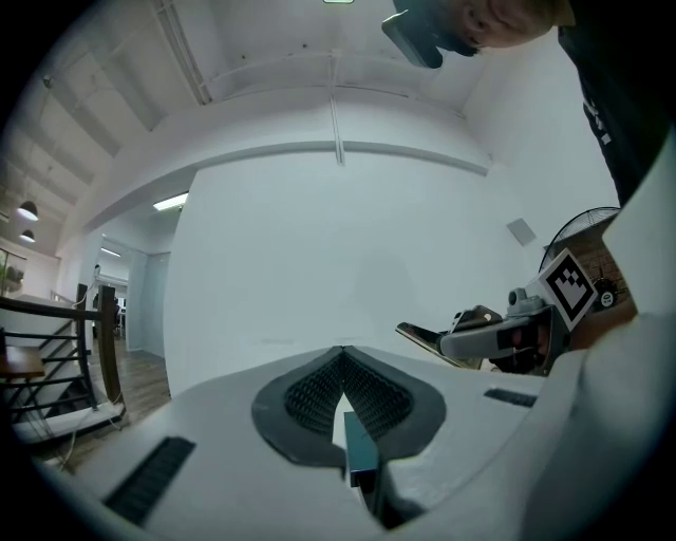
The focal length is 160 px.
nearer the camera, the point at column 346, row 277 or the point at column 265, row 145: the point at column 346, row 277
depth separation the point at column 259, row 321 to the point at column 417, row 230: 0.15 m
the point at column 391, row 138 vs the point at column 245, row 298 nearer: the point at column 245, row 298
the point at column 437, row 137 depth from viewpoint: 0.97 m
